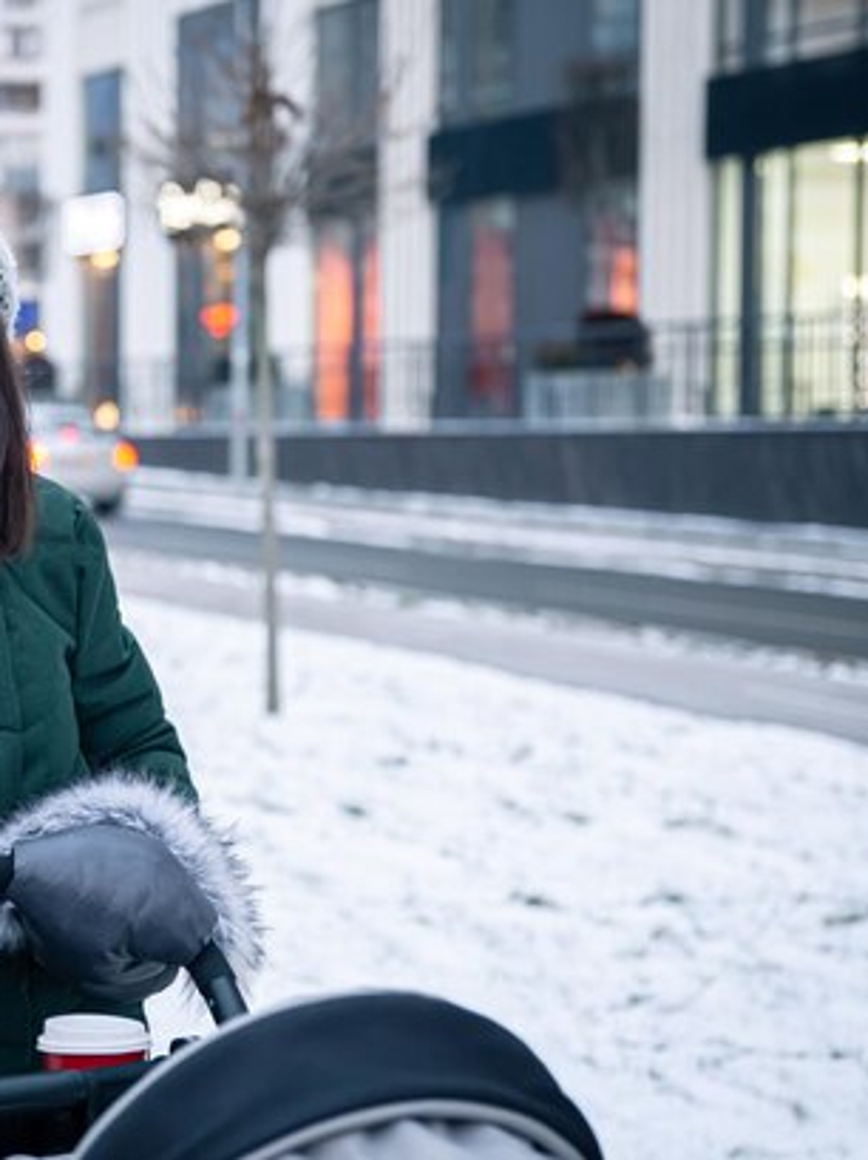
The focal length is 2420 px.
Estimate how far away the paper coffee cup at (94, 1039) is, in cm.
246.9
